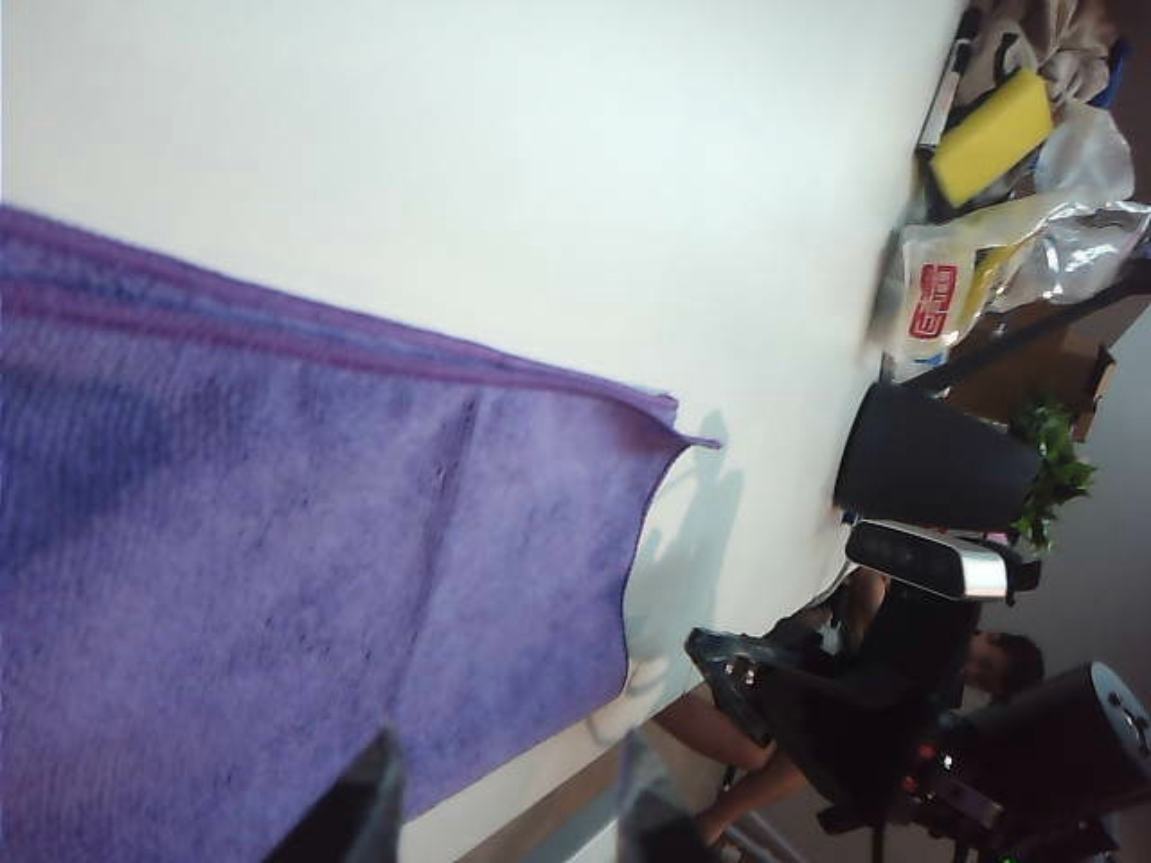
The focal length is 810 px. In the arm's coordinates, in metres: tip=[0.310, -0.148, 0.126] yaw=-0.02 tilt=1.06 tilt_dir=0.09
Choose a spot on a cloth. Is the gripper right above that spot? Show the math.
Cloth: pixel (272, 596)
Spot straight below the gripper: (58, 544)
Error right in the picture ≈ 0.041 m
Error up in the picture ≈ -0.036 m
Picture right, in the arm's axes = (cos(yaw), sin(yaw)) = (cos(-0.02), sin(-0.02)) = (1.000, -0.020)
Picture up, in the arm's axes = (-sin(yaw), cos(yaw)) = (0.020, 1.000)
Move = error right × picture right + error up × picture up = 0.041 × (1.000, -0.020) + (-0.036) × (0.020, 1.000) = (0.040, -0.037) m
Target = tip + move = (0.310, -0.148) + (0.040, -0.037) = (0.350, -0.185) m
Distance to move = √(0.040² + (-0.037)²) = 0.054 m
Lined up (within 0.02 m)? 0.054 ≥ 0.02, so no
